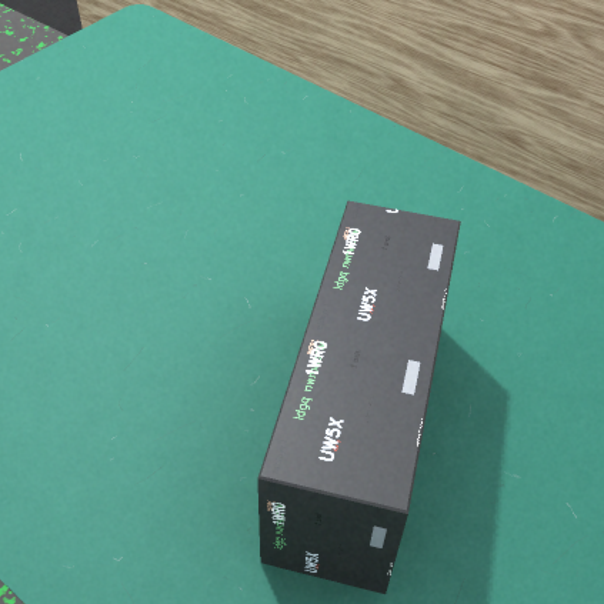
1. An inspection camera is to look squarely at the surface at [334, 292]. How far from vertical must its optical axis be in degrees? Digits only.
0
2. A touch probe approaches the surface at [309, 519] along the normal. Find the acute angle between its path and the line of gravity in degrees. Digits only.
90
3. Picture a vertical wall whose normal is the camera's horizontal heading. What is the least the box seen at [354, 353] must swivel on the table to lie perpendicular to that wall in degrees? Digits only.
12
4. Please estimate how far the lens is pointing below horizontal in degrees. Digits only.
48
